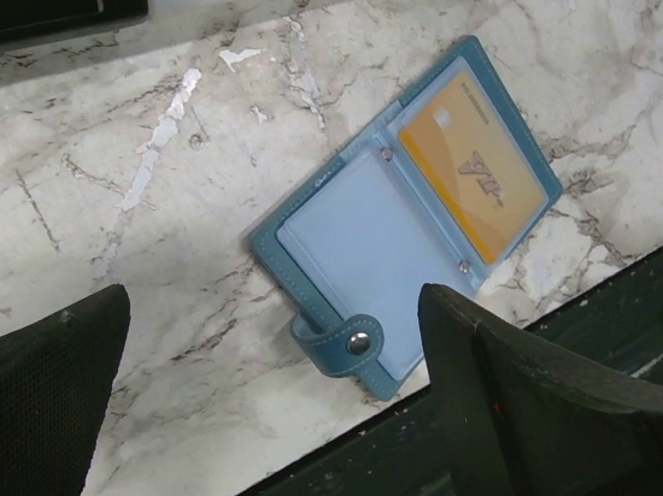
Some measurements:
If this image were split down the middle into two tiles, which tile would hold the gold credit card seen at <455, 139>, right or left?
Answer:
Right
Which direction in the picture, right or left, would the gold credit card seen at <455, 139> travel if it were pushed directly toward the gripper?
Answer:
Left
